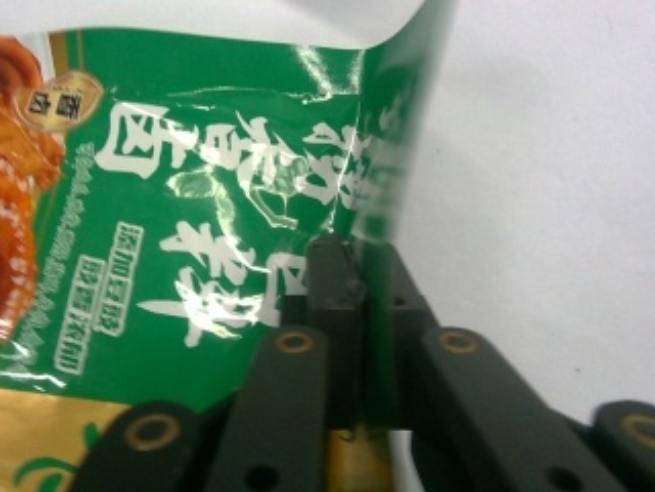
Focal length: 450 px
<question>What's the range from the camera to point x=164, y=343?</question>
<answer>9 centimeters</answer>
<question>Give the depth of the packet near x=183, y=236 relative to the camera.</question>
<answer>9 centimeters</answer>
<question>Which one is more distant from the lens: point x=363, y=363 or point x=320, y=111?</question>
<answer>point x=320, y=111</answer>
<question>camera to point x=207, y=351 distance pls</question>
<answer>9 centimeters</answer>
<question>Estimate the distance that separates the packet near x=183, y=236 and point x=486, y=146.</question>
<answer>9 centimeters</answer>
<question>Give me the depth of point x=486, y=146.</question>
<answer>14 centimeters</answer>
